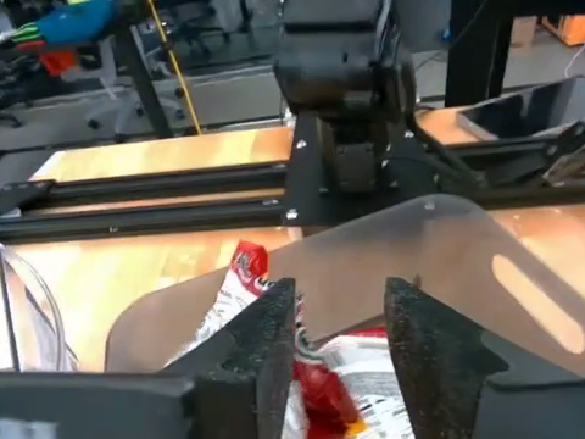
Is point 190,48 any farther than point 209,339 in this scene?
Yes

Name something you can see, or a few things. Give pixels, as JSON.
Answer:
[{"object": "red-and-white packet", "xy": [317, 384]}]

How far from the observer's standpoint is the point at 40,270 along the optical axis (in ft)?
1.170

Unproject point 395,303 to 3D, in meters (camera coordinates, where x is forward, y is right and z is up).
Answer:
(0.093, 0.025, -0.020)

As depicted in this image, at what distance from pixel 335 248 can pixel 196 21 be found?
3.520 meters

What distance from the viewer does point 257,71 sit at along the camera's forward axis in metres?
2.863

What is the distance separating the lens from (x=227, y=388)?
4.5cm

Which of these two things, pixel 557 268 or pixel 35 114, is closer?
pixel 557 268

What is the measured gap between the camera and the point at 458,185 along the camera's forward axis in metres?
0.309

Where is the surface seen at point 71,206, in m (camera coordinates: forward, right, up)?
(0.413, -0.230, 0.013)

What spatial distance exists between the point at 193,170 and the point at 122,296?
0.145 metres

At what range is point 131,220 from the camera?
1.194ft

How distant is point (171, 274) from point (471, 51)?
63.0 centimetres

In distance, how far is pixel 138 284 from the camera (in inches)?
12.78

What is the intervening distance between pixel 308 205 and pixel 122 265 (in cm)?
17.0

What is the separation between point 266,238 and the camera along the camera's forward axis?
333mm

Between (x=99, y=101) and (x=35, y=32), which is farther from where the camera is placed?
(x=99, y=101)

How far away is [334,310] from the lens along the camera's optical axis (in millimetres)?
257
